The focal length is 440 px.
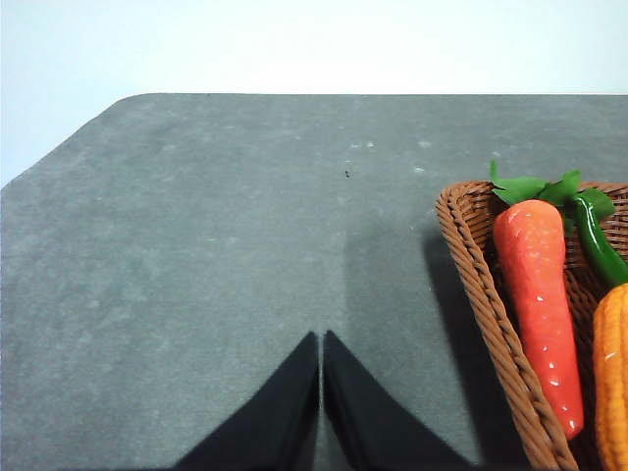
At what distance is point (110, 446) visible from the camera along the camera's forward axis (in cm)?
22.3

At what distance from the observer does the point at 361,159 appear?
0.512m

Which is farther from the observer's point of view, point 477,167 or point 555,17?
point 555,17

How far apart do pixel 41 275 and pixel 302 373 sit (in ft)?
1.023

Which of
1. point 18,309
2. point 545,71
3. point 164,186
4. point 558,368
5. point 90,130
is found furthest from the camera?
point 545,71

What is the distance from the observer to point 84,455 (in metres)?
0.219

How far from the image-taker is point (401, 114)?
2.108ft

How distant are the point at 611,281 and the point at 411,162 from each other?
265mm

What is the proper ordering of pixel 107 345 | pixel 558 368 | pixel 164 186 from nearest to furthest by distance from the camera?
pixel 558 368 → pixel 107 345 → pixel 164 186

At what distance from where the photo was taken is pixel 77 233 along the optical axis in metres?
0.380

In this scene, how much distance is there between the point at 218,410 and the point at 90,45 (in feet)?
2.146

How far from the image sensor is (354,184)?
0.459 meters

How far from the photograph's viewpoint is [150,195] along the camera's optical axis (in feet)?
1.427

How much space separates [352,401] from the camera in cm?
8.7

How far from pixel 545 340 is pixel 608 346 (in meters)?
0.028

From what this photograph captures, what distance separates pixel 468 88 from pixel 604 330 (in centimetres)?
57.4

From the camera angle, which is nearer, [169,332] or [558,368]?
[558,368]

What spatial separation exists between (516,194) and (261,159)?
29.5 centimetres

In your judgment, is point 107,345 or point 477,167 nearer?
point 107,345

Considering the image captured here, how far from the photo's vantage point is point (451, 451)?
2.84 inches

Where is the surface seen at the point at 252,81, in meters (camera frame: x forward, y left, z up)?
(0.710, 0.118, 0.243)

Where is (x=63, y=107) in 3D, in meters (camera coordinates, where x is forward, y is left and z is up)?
(0.723, 0.425, 0.206)

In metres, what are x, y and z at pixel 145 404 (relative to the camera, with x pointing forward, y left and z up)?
(0.243, 0.098, -0.092)
